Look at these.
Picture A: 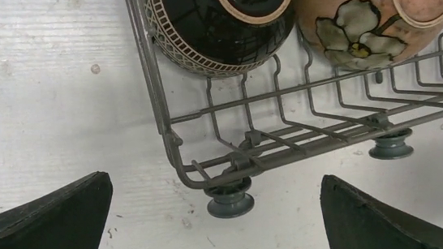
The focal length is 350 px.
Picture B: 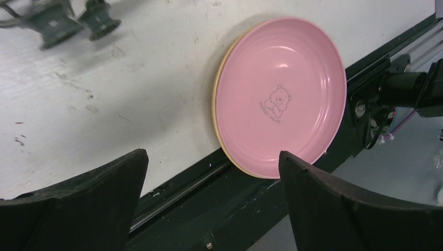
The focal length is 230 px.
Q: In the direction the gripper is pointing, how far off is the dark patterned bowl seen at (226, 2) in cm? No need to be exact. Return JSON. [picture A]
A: {"answer_cm": 10}
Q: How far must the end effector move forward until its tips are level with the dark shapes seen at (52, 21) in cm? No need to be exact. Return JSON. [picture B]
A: {"answer_cm": 4}
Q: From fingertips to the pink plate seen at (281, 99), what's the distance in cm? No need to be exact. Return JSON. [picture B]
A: {"answer_cm": 19}
